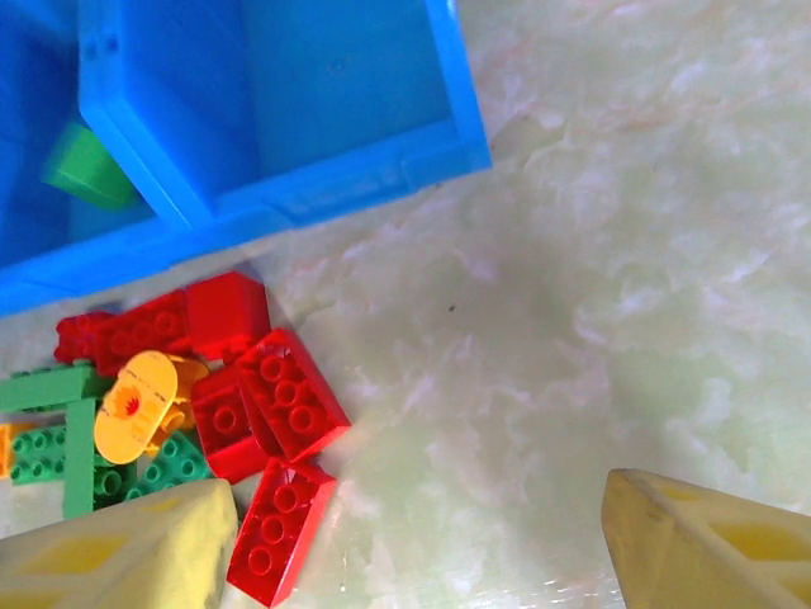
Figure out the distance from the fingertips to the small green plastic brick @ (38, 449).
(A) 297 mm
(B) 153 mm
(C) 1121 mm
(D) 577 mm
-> A
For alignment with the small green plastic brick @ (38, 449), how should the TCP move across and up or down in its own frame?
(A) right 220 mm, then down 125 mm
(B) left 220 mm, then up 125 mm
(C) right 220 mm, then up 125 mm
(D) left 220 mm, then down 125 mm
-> D
